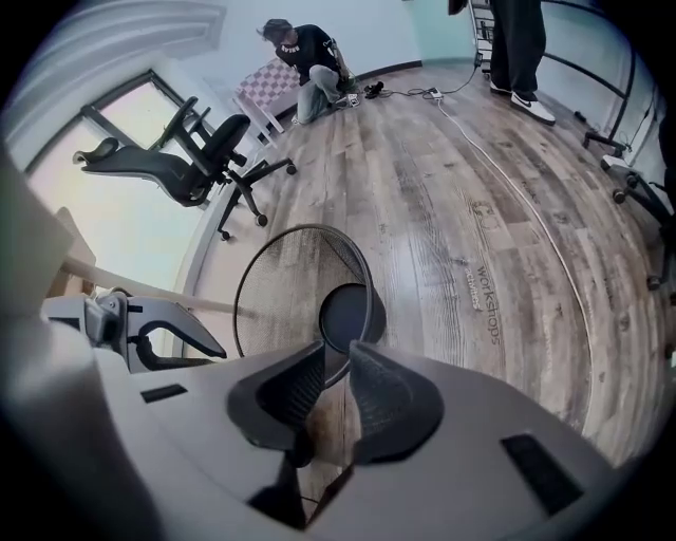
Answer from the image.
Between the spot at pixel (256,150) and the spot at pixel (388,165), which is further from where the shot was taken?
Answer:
spot at pixel (256,150)
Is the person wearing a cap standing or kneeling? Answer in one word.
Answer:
Kneeling
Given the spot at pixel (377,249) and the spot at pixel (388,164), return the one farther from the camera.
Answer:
spot at pixel (388,164)
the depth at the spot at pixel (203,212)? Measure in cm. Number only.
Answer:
130.0
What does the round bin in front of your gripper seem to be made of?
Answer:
It seems to be made of metal mesh.
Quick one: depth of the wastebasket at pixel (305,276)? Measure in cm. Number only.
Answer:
54.7
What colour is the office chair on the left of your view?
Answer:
Black
